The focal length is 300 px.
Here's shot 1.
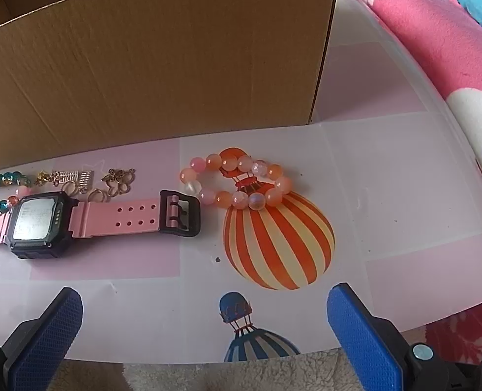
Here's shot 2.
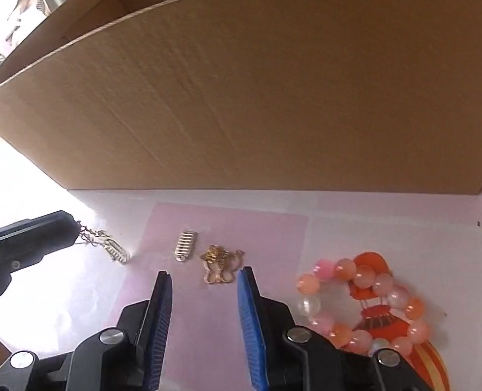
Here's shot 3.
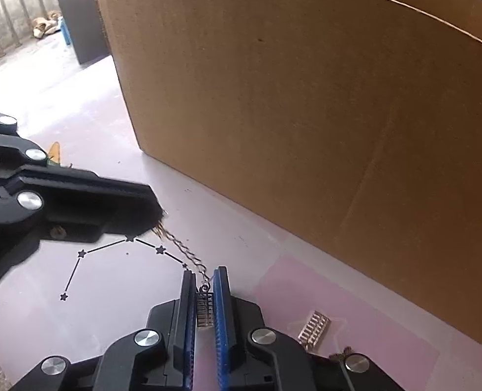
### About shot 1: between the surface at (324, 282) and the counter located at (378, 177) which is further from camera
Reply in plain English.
The counter located at (378, 177) is more distant.

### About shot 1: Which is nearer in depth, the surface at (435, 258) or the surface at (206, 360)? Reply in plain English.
The surface at (206, 360), it seems.

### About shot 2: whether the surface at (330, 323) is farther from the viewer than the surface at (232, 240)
No.

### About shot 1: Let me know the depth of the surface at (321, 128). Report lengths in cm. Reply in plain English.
Its depth is about 18.3 cm.

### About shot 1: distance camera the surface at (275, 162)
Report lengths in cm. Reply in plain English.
Close to 17.0 cm.

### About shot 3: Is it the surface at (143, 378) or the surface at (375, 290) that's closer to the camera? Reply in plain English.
The surface at (143, 378) is nearer.

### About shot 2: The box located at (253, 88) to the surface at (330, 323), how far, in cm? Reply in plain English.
Around 9.7 cm, point to point.

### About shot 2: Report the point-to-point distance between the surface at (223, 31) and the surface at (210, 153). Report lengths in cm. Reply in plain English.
Close to 6.7 cm.

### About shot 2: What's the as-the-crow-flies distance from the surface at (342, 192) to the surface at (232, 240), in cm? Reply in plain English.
About 6.2 cm, straight-line.

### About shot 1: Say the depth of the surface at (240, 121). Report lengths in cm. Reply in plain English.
17.6 cm, roughly.

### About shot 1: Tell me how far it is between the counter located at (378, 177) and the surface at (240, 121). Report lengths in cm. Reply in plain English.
It comes to 8.8 cm.

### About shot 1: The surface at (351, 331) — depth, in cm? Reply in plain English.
Its depth is about 8.6 cm.

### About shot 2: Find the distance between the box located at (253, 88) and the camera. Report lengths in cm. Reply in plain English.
Estimated at 9.9 cm.

